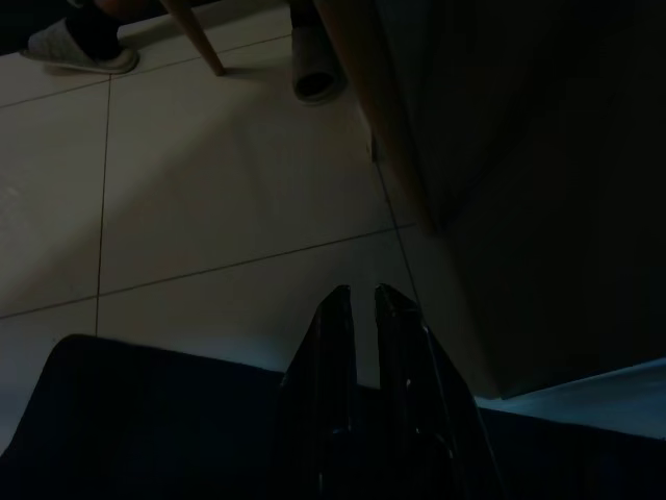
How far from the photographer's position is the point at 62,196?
0.893 meters

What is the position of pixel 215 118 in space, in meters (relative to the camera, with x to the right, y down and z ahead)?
(-0.266, -0.298, 0.935)

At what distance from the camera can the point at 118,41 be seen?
3.368 ft

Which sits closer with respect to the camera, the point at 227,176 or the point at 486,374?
the point at 486,374

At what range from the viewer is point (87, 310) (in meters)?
0.790

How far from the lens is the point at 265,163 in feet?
2.889

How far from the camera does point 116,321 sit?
77.5cm

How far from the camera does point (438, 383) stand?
0.070 meters

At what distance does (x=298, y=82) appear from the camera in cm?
91.5

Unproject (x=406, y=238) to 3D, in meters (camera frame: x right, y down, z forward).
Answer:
(0.133, -0.026, 0.787)

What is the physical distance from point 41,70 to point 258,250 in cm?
79.2

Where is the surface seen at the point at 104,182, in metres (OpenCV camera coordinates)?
(-0.495, -0.148, 0.896)

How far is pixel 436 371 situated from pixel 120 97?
3.700 ft

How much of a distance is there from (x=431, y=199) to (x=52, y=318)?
731 millimetres

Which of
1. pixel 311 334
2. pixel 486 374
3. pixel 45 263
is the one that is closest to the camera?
pixel 311 334

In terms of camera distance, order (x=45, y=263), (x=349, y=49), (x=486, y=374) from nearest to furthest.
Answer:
(x=349, y=49) < (x=486, y=374) < (x=45, y=263)

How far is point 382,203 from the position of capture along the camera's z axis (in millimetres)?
824

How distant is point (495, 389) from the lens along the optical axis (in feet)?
2.087

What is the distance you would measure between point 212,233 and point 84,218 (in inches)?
11.17

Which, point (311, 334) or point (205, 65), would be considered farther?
point (205, 65)

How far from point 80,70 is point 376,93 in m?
0.975

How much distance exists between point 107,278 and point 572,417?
0.834 meters
